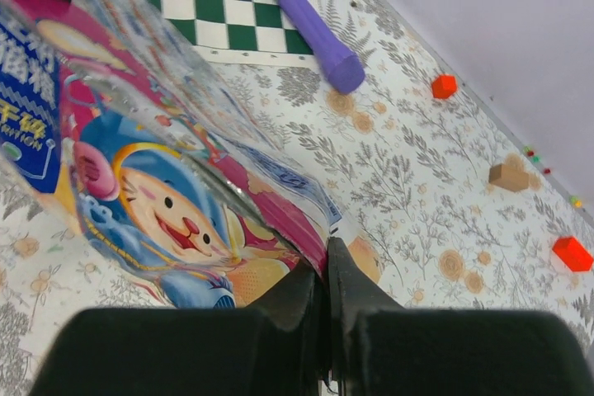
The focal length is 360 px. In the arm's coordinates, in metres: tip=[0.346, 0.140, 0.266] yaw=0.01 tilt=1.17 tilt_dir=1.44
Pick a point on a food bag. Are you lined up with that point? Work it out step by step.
Food bag: pixel (142, 154)
Spot straight below the gripper: (255, 279)
Gap right in the image: about -0.083 m
Gap up in the image: about 0.046 m
Image right, in the arm's axes = (cos(yaw), sin(yaw)) = (cos(0.01), sin(0.01)) = (1.000, 0.010)
Image up, in the arm's axes = (-sin(yaw), cos(yaw)) = (-0.010, 1.000)
Move = gap right * image right + gap up * image up = -0.083 * (1.000, 0.010) + 0.046 * (-0.010, 1.000) = (-0.083, 0.045) m
New position = tip + move = (0.346, 0.140) + (-0.083, 0.045) = (0.263, 0.185) m
Length of the move = sqrt((-0.083)^2 + 0.045^2) = 0.094 m
Lined up (within 0.02 m)? 0.094 >= 0.02, so no
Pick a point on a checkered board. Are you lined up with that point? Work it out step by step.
Checkered board: pixel (239, 30)
Spot straight below the gripper: (255, 279)
Gap right in the image: about -0.039 m
Gap up in the image: about 0.309 m
Image right, in the arm's axes = (cos(yaw), sin(yaw)) = (cos(0.01), sin(0.01)) = (1.000, 0.010)
Image up, in the arm's axes = (-sin(yaw), cos(yaw)) = (-0.010, 1.000)
Move = gap right * image right + gap up * image up = -0.039 * (1.000, 0.010) + 0.309 * (-0.010, 1.000) = (-0.042, 0.309) m
New position = tip + move = (0.346, 0.140) + (-0.042, 0.309) = (0.304, 0.449) m
Length of the move = sqrt((-0.042)^2 + 0.309^2) = 0.312 m
Lined up (within 0.02 m)? 0.312 >= 0.02, so no
